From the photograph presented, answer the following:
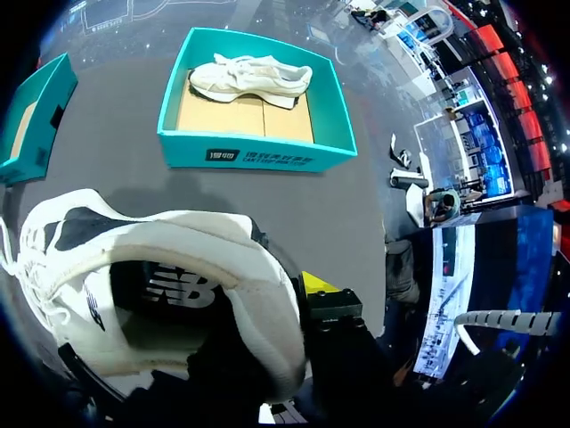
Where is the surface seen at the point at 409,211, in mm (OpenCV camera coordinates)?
(1599, 88, 2153)

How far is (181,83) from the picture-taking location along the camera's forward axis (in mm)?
295

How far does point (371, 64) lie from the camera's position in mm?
2493

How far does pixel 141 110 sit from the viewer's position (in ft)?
0.966

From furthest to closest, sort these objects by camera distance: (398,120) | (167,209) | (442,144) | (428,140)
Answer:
(442,144), (428,140), (398,120), (167,209)

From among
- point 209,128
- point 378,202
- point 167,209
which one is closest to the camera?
point 167,209

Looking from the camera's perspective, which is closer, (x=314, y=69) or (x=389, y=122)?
(x=314, y=69)

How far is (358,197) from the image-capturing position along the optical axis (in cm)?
55.7

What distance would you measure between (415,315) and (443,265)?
0.985 meters

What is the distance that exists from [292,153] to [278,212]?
14.3cm

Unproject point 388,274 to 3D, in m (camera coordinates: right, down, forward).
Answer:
(0.992, 0.687, 1.605)

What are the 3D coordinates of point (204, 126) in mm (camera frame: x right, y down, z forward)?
(-188, -175, 363)

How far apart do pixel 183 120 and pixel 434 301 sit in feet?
8.173

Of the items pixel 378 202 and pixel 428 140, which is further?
pixel 428 140

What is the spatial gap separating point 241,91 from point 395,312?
2.502 m

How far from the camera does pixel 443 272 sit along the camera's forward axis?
1415 mm

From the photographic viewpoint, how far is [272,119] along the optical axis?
17.50 inches

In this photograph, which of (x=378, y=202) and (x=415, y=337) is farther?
(x=415, y=337)

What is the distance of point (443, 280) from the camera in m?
1.404

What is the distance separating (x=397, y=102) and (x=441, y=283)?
9.737ft

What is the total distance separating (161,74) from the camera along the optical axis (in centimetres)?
31.8

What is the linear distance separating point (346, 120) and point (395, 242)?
178.3cm

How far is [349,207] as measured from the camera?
53.2 cm
